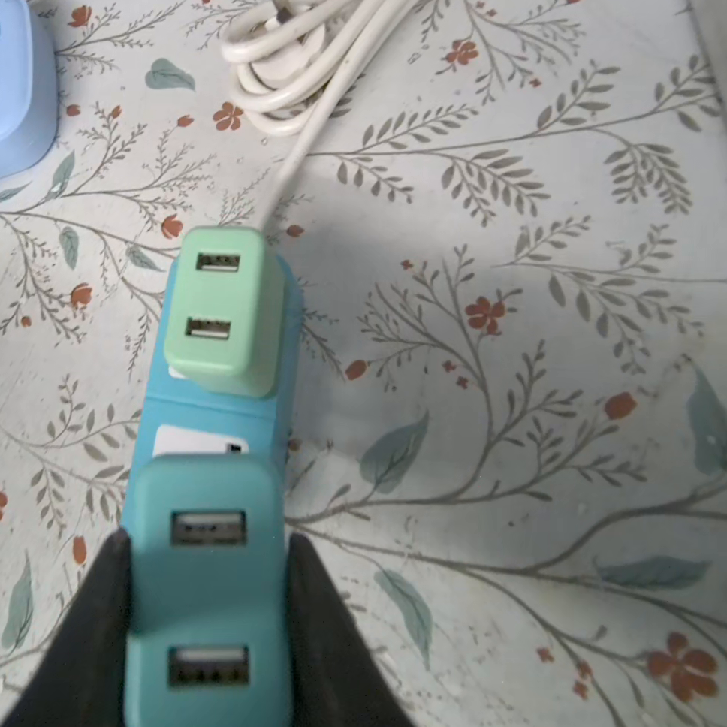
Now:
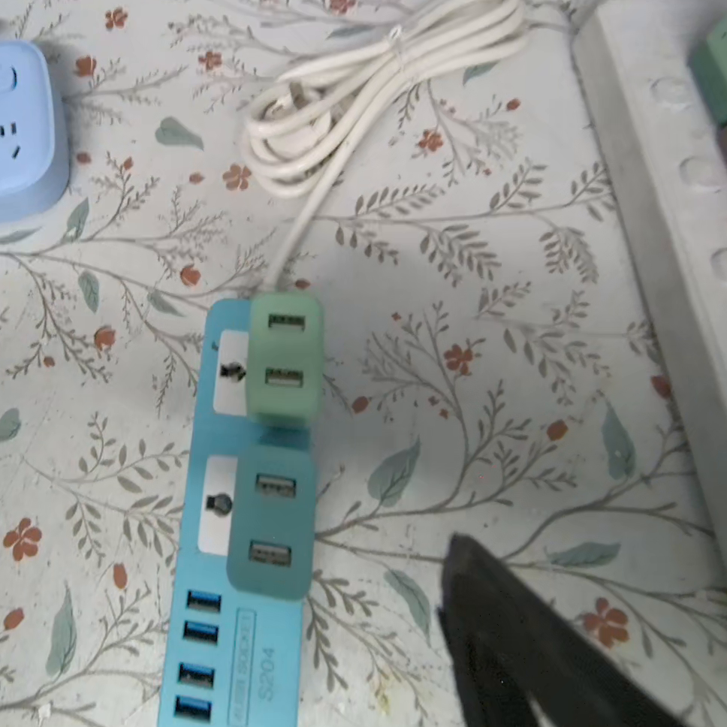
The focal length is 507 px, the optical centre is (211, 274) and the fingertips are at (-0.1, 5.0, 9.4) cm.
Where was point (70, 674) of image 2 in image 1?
[23, 649]
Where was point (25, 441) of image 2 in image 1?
out of view
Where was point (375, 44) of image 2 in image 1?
out of view
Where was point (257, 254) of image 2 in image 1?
[245, 200]
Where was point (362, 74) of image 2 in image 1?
out of view
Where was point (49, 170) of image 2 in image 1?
[25, 121]
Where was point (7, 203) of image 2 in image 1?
out of view
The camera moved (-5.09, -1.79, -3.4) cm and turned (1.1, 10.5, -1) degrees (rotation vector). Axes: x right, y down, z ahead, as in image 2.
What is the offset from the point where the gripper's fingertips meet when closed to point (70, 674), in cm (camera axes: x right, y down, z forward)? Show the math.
In image 1: (23, 649)
Lens distortion: small
Without the rotation = (23, 649) rotated by (-1.1, -10.5, 1) degrees = (-104, 696)
Shift in x = -104 - 70 = -174 px
Pixels from centre = -104 - 211 = -315 px
Depth = (focal length * move right - pixels from centre * move ahead) / shift = (507 * (-5.09) - (-315) * (-3.4)) / (-174) = (-2580.63 - 1071) / (-174) = -3651.63 / (-174) = 21.0 cm
Right of the camera: about -5.8 cm
Down from the camera: about 15.6 cm
From the fingertips = (right, down, depth) - fingertips = (-5.8, 15.6, 21.0) - (-0.1, 5.0, 9.4) = (-5.7, 10.6, 11.6) cm
Between the fingers? no
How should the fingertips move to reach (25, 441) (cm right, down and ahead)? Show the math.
In image 1: out of view, so can't triangulate
Depth: about 24.8 cm
Right of the camera: about -9.1 cm
Down from the camera: about 7.7 cm
From the fingertips = (right, down, depth) - fingertips = (-9.1, 7.7, 24.8) - (-0.1, 5.0, 9.4) = (-9.0, 2.7, 15.4) cm
Between the fingers? no
